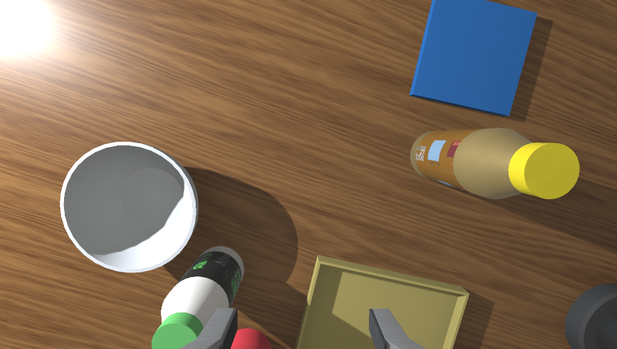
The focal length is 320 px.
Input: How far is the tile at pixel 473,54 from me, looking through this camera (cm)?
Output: 30cm
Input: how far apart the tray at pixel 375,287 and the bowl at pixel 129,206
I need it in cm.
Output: 26cm
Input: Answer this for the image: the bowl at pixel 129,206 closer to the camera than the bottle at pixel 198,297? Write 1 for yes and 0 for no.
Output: 0
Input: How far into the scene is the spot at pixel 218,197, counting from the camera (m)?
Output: 0.32m
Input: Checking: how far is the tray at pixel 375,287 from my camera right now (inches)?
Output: 13in
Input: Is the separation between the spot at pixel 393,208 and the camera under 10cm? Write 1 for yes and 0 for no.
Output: 0
